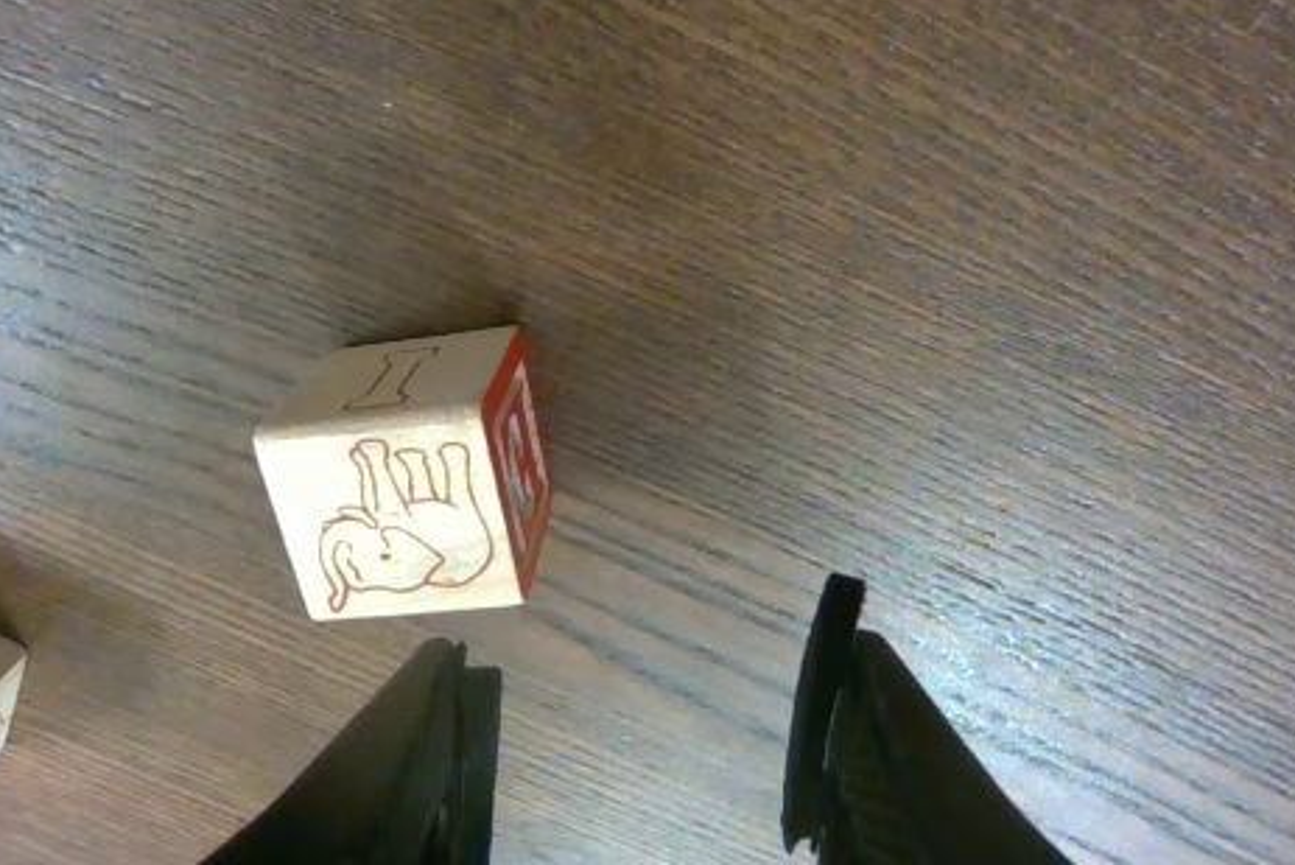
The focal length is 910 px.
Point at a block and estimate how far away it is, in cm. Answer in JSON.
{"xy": [404, 460], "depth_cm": 11.3}
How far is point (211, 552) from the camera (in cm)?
16.0
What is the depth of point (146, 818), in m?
0.187
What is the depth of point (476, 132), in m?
0.127
